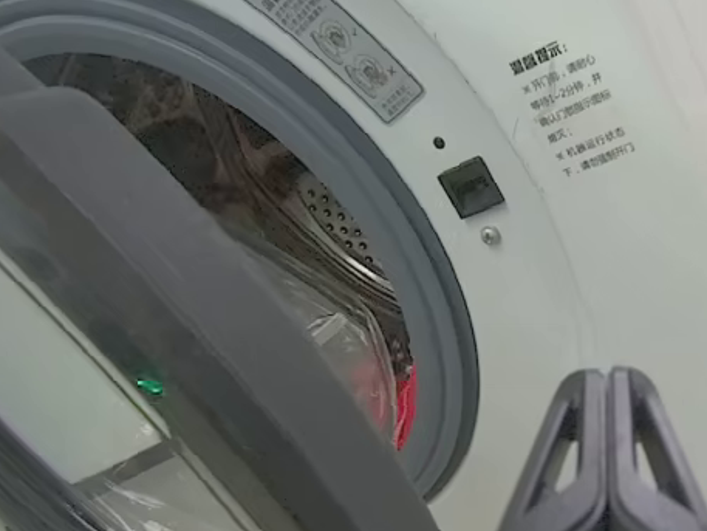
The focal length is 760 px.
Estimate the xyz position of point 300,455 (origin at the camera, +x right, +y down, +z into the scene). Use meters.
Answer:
(-0.013, 0.046, 0.193)

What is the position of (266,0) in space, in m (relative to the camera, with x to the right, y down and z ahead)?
(-0.032, -0.104, 0.332)

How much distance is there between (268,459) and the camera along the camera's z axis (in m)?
0.19

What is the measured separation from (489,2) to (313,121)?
0.11 meters

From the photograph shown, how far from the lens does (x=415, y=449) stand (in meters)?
0.41

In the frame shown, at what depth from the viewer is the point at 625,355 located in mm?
301

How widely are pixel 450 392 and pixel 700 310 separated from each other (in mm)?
147

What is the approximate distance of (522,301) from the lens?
0.34 metres

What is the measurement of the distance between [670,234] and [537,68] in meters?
0.08

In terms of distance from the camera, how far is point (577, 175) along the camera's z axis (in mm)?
276

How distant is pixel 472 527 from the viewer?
1.391ft

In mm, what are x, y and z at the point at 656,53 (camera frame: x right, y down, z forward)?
(100, -73, 245)

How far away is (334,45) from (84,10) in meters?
0.12

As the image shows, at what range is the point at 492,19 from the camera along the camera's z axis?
0.27 m

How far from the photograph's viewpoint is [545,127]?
0.27 m

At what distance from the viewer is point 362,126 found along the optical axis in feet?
1.11

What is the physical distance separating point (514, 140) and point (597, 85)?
0.126ft
